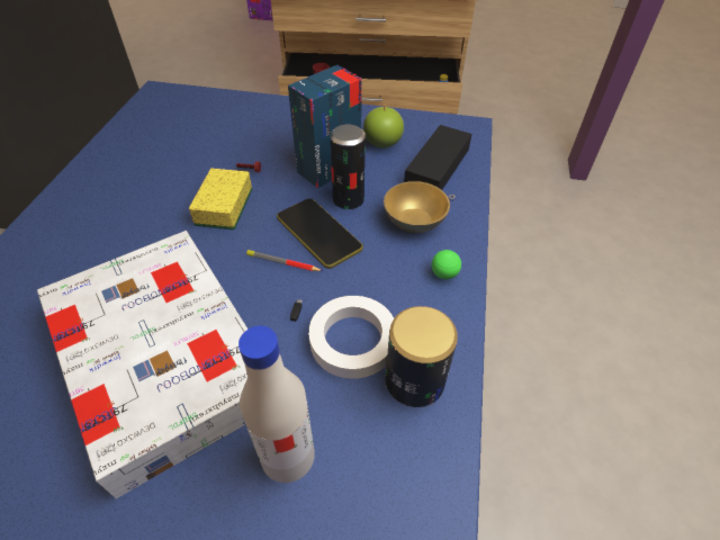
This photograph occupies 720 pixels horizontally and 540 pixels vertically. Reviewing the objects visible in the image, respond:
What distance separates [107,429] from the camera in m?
0.522

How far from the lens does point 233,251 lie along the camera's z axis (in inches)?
30.30

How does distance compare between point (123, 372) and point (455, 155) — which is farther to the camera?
point (455, 155)

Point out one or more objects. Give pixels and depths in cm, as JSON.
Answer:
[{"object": "box", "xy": [320, 115], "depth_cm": 77.3}, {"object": "bottle", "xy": [275, 408], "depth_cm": 42.8}, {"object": "bowl", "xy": [416, 206], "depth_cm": 83.1}]

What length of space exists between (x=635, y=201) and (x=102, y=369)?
192.0 cm

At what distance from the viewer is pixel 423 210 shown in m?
0.828

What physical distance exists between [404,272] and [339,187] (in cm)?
17.7

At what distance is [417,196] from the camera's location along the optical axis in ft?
2.720

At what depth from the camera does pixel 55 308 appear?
0.625m

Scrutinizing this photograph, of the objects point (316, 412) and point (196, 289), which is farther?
point (196, 289)

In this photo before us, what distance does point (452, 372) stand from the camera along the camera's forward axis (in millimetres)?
633

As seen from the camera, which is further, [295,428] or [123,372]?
[123,372]

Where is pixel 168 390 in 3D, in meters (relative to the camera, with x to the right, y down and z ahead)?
(-0.212, 0.133, 0.552)

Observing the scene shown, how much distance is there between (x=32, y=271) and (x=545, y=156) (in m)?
1.898

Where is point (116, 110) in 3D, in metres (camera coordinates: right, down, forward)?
(-1.004, -0.657, 2.062)

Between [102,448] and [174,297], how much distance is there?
197 millimetres

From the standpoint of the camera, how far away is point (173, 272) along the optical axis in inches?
26.21

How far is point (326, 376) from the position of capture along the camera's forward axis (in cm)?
62.8
